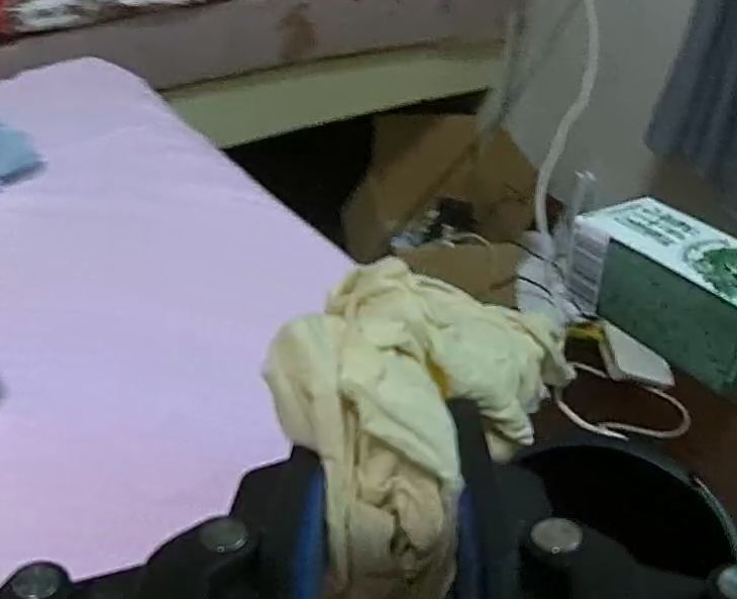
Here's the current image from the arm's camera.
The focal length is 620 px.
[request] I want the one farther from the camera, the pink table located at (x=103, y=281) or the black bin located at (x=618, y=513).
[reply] the black bin
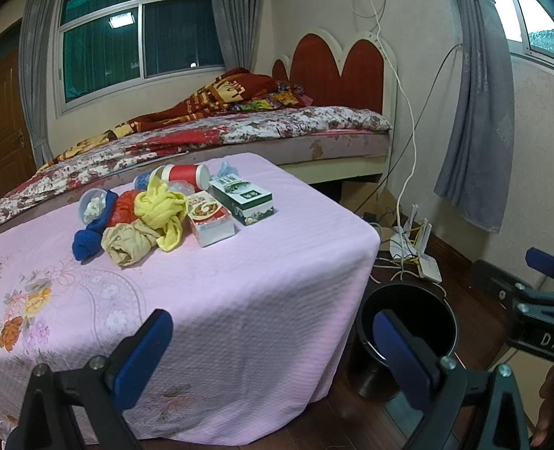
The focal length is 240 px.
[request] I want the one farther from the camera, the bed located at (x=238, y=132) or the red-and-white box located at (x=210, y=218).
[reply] the bed
